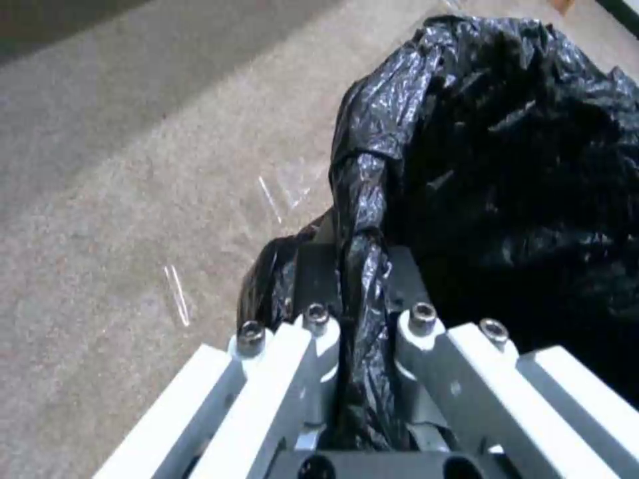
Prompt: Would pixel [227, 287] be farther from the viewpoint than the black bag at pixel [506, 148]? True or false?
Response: True

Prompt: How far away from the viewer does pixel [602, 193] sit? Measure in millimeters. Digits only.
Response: 171

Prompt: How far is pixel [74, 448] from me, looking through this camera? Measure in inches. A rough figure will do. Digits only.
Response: 11

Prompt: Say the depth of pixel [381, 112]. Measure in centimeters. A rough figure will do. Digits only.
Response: 12

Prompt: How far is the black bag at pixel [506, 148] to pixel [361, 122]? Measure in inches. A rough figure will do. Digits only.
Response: 4

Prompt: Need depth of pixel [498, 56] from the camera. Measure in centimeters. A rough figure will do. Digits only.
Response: 15

